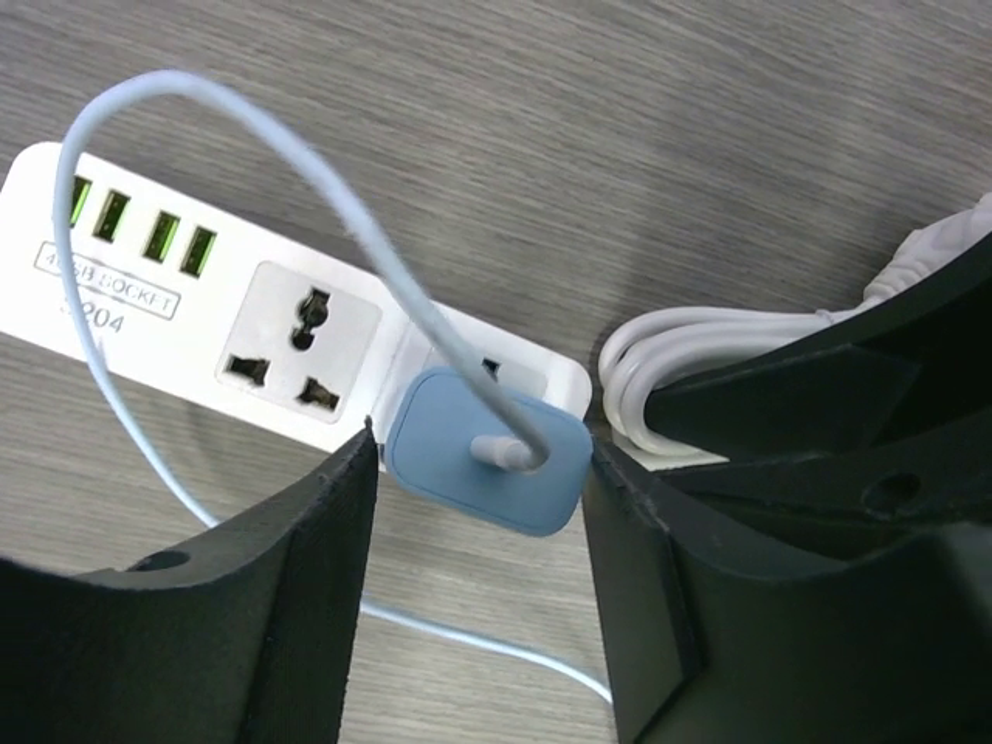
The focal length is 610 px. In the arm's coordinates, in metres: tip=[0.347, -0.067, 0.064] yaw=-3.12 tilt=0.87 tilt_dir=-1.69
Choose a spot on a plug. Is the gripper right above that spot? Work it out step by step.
Plug: pixel (442, 417)
Where the gripper would land: (483, 449)
Error right in the picture ≈ -0.013 m
Error up in the picture ≈ 0.010 m
Picture right, in the arm's axes = (cos(yaw), sin(yaw)) = (cos(-3.12), sin(-3.12)) = (-1.000, -0.022)
Picture up, in the arm's axes = (-sin(yaw), cos(yaw)) = (0.022, -1.000)
Move = error right × picture right + error up × picture up = -0.013 × (-1.000, -0.022) + 0.010 × (0.022, -1.000) = (0.013, -0.010) m
Goal = tip + move = (0.347, -0.067) + (0.013, -0.010) = (0.360, -0.077) m
Length of the move = √(0.013² + (-0.010)²) = 0.016 m
Lined up (within 0.02 m)? 0.016 < 0.02, so yes
